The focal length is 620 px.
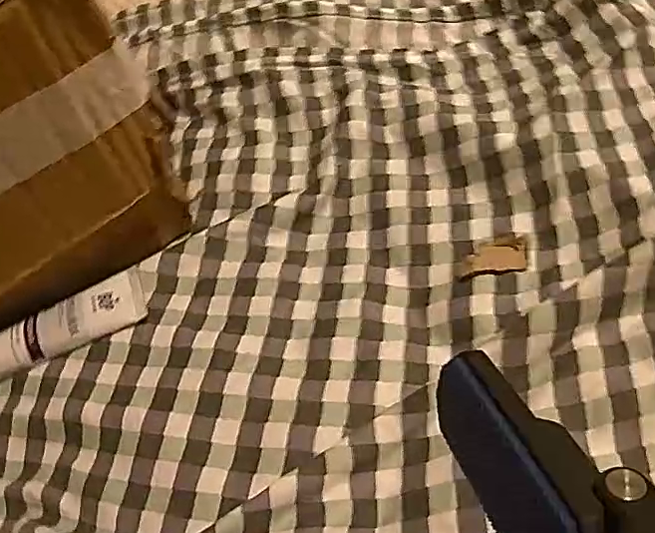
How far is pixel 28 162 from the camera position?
21.3cm

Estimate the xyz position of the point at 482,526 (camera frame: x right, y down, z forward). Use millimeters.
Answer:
(52, 84, 182)

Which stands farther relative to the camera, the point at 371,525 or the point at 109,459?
the point at 109,459

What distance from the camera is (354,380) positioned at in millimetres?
229

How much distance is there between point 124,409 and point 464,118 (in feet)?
0.67

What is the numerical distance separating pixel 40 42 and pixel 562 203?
0.713 ft

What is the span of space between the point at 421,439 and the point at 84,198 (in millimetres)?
163

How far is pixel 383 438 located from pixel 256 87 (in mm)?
212

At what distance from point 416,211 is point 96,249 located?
145mm

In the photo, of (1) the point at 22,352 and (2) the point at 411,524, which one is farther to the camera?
(1) the point at 22,352

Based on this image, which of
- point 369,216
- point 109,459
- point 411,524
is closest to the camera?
point 411,524

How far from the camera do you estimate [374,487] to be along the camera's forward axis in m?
0.20

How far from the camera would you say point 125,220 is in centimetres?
26.2

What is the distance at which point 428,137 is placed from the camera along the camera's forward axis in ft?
0.96

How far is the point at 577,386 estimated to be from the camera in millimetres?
203

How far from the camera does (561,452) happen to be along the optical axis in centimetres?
8.9

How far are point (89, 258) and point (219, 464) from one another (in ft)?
0.38

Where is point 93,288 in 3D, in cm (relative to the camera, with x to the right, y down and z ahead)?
(-10.6, 1.2, 26.7)

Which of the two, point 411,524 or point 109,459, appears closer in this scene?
point 411,524

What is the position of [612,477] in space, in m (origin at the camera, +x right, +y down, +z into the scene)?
(0.044, 0.033, 0.083)

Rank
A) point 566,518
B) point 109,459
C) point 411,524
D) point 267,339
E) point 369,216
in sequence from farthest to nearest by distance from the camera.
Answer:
point 369,216
point 267,339
point 109,459
point 411,524
point 566,518

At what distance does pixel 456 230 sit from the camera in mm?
265

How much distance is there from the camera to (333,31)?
13.42 inches
